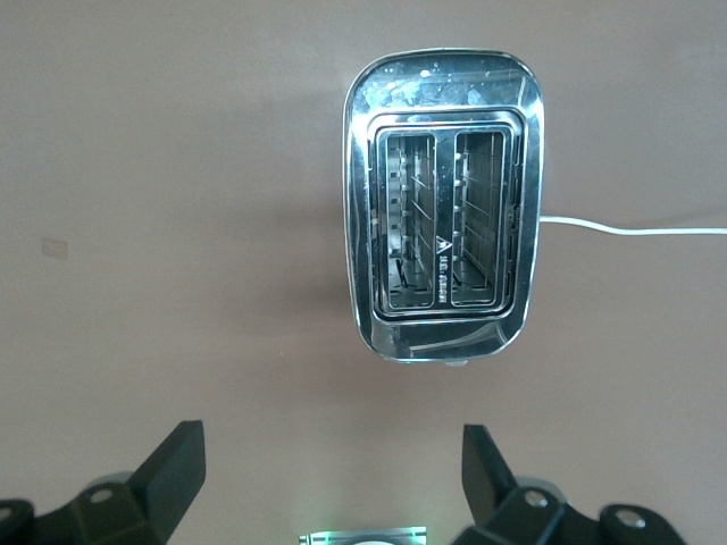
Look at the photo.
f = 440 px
What's the left-right, up-down, front-back correction to get the jaws on the toaster at (445,204) (centimeters)? -> 7.5 cm right, then 9.2 cm up, then 19.2 cm forward
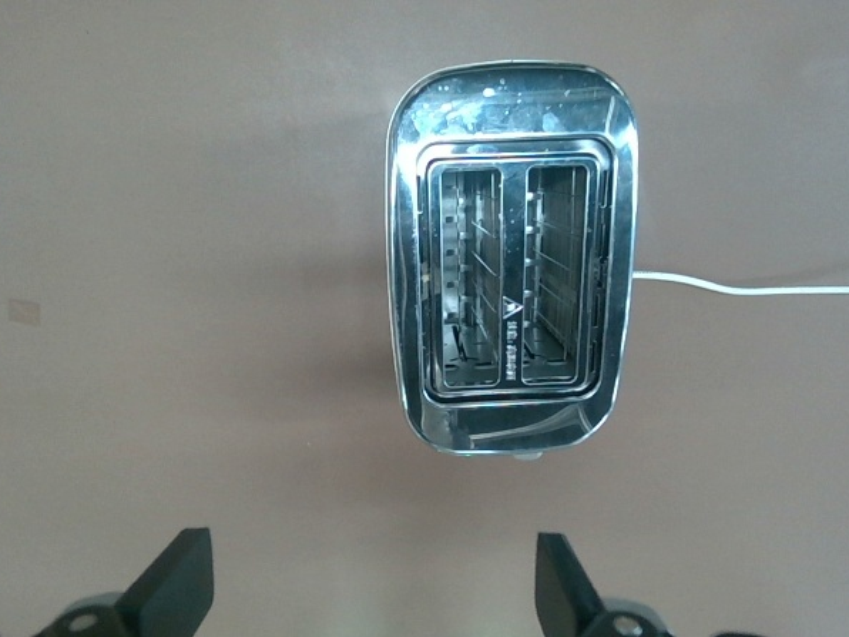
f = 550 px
What's the left-right, up-down, front-back correction to get the jaws on the toaster at (513,337) (centimeters)? -> 7.7 cm right, then 4.1 cm up, then 20.2 cm forward
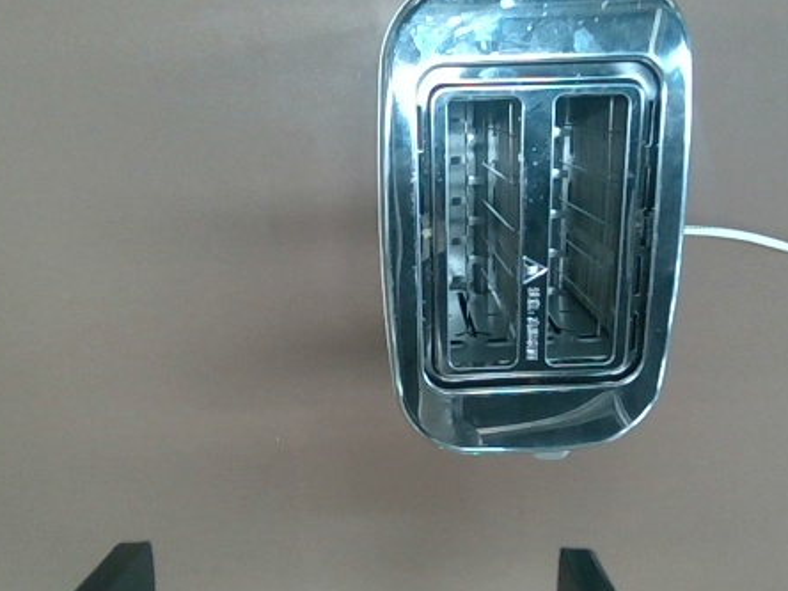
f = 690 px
What's the left-right, up-down, front-back correction to get the jaws on the chrome-topped toaster at (538,203) (centimeters)? -> 7.8 cm right, then 9.3 cm up, then 19.2 cm forward
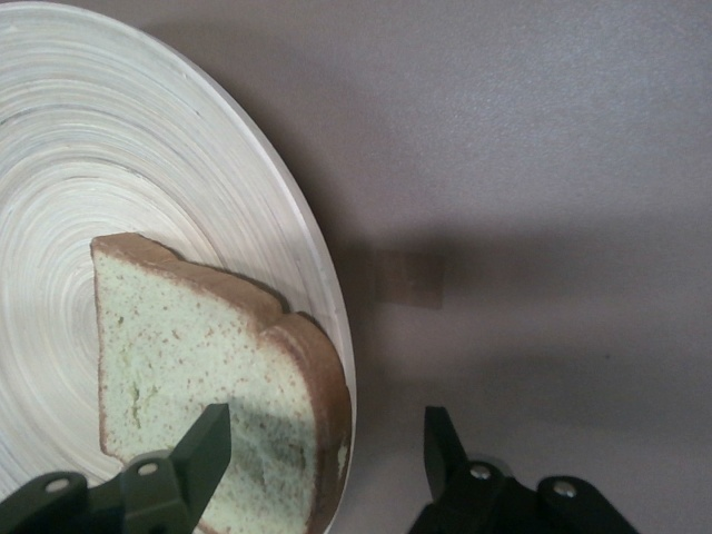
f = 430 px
What's the left-right, up-down, front-back correction to get the jaws on the bread at (189,356) (centimeters)? -> 5.7 cm left, then 2.4 cm up, then 1.1 cm forward
